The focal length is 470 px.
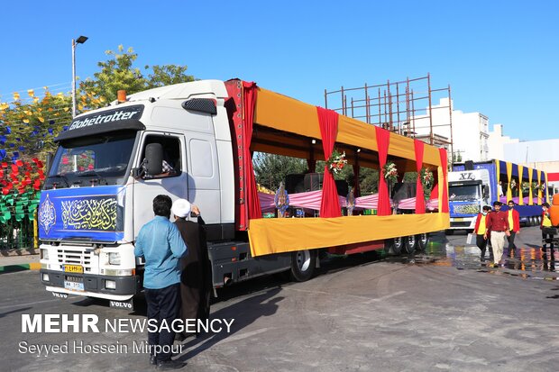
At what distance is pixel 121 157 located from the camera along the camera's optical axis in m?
6.38

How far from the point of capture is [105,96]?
80.3ft

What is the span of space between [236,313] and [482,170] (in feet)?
63.5

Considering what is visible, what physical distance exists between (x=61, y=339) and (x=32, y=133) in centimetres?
1346

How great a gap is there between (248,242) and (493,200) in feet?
62.2

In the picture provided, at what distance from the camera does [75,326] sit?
20.6 feet

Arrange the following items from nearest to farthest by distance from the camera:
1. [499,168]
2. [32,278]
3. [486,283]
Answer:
1. [486,283]
2. [32,278]
3. [499,168]

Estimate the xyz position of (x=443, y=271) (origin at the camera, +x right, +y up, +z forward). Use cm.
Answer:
(379, -198, 1093)

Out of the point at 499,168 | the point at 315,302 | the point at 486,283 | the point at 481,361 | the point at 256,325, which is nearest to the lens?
the point at 481,361

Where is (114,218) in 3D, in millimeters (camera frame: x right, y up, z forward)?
(-2090, -412, 6000)

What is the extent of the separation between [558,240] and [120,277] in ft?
42.6

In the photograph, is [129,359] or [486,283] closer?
[129,359]

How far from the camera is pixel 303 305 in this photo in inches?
287

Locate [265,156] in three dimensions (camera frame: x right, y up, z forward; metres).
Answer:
(-0.73, 1.56, 24.78)

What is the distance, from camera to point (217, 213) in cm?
737

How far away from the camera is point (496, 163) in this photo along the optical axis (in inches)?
947

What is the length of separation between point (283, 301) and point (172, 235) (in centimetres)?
368

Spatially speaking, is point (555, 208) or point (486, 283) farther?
point (555, 208)

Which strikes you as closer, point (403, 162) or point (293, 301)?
point (293, 301)

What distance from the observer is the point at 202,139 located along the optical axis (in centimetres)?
720

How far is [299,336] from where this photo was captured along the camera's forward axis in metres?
5.59

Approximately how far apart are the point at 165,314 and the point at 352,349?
2030 mm

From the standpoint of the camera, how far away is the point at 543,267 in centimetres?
1156
